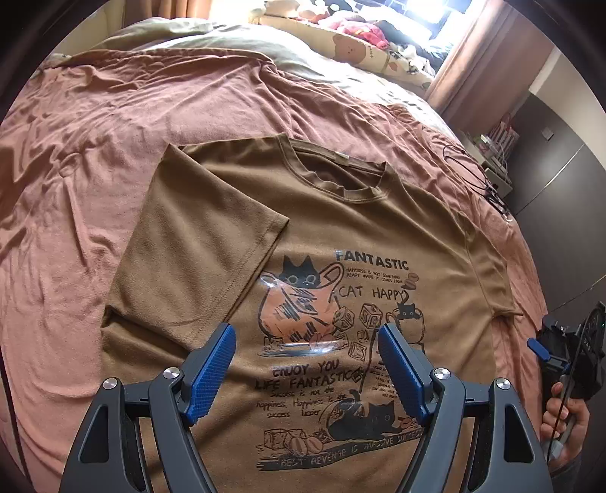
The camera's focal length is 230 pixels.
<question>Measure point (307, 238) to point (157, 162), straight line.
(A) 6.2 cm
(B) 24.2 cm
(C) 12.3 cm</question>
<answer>B</answer>
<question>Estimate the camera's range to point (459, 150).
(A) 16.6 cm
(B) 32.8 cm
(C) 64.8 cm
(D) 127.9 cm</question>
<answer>C</answer>
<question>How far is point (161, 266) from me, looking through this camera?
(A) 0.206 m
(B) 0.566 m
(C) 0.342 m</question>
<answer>A</answer>
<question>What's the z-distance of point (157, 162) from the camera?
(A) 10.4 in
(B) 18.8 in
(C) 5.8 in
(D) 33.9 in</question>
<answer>A</answer>
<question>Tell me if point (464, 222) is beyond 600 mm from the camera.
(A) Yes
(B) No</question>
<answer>B</answer>
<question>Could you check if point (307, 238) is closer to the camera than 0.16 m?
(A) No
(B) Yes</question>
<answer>A</answer>
